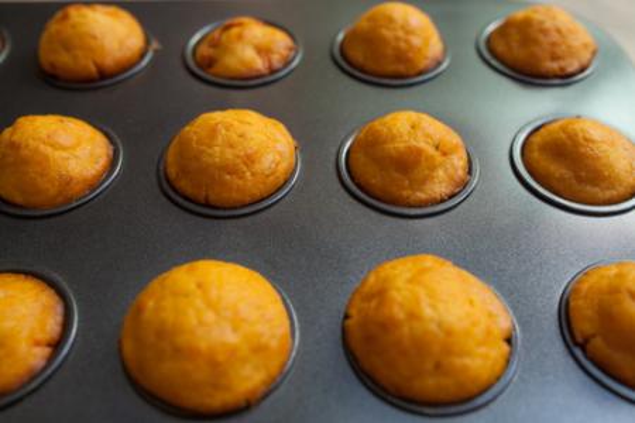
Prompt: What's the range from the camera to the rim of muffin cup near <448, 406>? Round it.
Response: ~0.24 meters

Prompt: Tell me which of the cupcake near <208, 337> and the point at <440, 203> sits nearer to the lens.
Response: The cupcake near <208, 337>

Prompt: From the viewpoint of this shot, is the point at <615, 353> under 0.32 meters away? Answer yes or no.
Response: Yes

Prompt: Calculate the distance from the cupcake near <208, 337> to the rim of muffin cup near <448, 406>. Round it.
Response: ~0.07 meters

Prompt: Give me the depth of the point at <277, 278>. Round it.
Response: ~0.26 meters

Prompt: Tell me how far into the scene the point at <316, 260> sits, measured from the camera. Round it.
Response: ~0.27 meters

